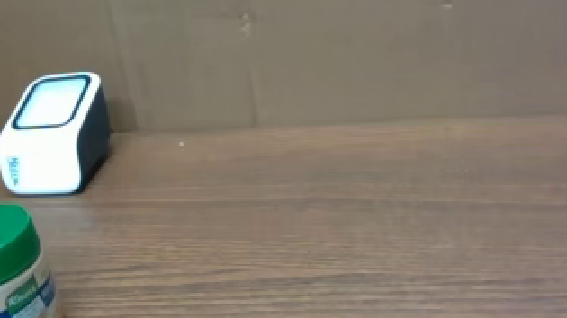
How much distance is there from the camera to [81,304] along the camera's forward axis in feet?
1.312

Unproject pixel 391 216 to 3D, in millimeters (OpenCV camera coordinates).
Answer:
(80, 44, 466)

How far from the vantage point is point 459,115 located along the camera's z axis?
0.614 m

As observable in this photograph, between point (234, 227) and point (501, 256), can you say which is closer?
point (501, 256)

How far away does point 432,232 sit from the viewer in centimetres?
44.1

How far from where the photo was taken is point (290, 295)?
1.284 ft

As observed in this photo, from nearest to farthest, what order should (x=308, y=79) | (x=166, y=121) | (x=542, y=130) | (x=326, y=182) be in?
(x=326, y=182)
(x=542, y=130)
(x=308, y=79)
(x=166, y=121)

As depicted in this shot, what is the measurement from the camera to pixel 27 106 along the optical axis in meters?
0.577

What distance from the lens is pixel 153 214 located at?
50.3cm

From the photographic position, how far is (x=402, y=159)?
55.0 cm

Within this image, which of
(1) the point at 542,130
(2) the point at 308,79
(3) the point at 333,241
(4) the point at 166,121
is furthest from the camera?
(4) the point at 166,121

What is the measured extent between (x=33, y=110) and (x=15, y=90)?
156 millimetres

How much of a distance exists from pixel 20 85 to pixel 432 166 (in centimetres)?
49.2

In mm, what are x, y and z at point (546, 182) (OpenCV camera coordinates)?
(199, 18, 487)

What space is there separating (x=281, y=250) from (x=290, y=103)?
0.237 meters

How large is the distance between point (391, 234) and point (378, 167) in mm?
104

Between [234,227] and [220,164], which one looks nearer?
[234,227]

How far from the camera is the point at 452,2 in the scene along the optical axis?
1.854 ft

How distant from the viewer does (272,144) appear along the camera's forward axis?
608 mm

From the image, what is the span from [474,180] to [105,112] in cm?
36.6

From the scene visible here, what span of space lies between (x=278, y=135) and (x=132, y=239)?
0.215 metres

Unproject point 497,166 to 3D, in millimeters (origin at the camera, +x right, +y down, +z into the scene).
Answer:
(174, 6, 518)

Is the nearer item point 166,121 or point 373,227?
point 373,227
